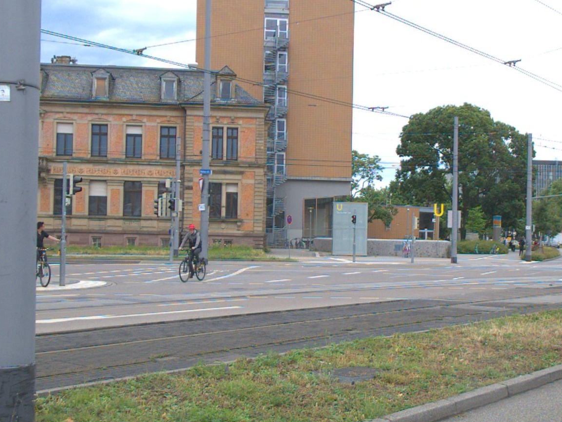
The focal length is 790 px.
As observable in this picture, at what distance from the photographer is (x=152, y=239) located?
60439 mm

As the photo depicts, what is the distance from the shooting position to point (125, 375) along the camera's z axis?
758 centimetres

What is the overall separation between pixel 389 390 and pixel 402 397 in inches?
9.7

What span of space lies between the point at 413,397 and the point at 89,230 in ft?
182

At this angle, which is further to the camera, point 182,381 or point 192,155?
point 192,155

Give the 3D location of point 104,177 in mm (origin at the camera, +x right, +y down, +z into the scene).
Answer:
(-13485, -2424, 60365)

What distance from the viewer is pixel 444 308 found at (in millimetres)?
16635

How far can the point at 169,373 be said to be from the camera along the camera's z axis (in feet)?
24.6

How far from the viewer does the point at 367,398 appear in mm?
6598

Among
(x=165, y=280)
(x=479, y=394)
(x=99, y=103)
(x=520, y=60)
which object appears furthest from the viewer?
(x=99, y=103)

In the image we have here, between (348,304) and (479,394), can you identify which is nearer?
(479,394)

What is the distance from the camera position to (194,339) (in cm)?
1096

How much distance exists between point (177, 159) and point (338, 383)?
54.5 meters

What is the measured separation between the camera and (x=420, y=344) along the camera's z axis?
32.4 feet

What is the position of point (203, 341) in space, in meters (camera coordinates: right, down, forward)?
(-1.06, 1.68, 10.64)

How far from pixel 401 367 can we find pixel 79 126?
55236 millimetres

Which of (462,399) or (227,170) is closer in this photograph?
(462,399)

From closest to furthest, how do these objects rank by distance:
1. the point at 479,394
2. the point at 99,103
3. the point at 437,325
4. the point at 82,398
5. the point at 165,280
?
the point at 82,398
the point at 479,394
the point at 437,325
the point at 165,280
the point at 99,103

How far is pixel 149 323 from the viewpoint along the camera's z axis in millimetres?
12413

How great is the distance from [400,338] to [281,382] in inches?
140

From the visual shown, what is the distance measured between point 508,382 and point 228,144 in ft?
200

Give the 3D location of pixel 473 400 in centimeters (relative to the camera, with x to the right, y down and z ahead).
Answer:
(166, 156, 675)

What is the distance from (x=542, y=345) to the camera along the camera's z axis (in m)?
10.0
